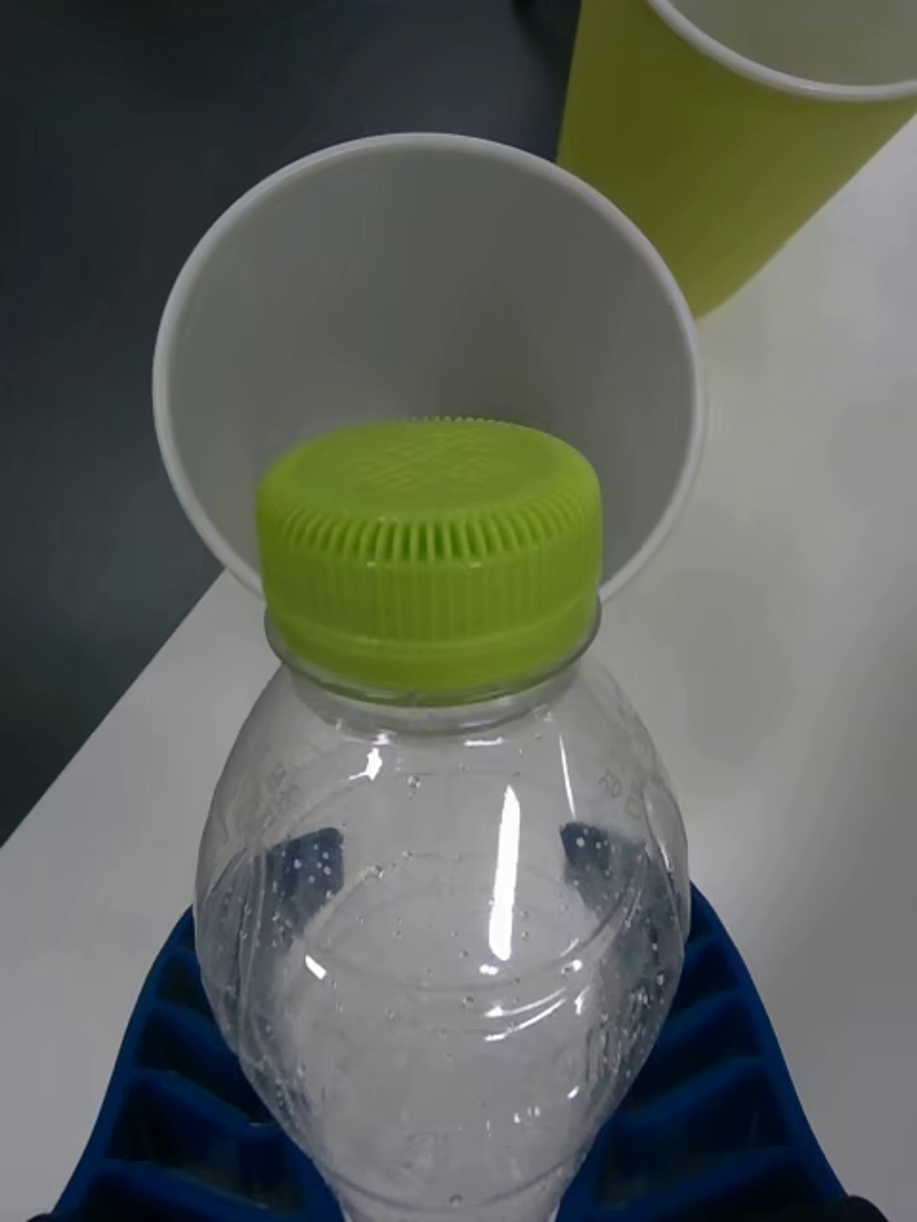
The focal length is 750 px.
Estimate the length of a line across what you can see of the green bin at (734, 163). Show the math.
Real span ≈ 18.0 cm
Edge pixels: (558, 158), (872, 158)
Span in pixels = 872 − 558 = 314 px
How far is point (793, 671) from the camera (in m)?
0.52
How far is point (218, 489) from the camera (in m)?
0.29
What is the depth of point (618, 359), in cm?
33.7
